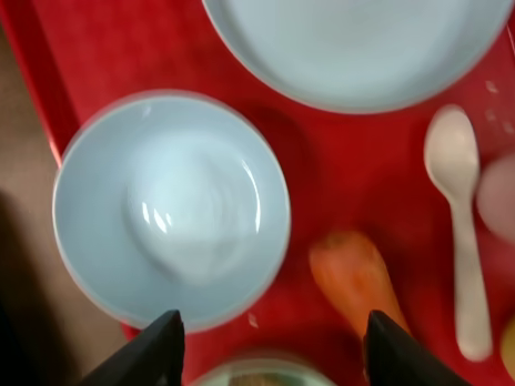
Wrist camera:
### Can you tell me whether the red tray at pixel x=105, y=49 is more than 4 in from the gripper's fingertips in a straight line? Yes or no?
Yes

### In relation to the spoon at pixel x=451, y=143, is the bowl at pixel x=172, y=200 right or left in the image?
left

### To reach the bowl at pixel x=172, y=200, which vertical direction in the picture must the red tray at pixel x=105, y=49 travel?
down

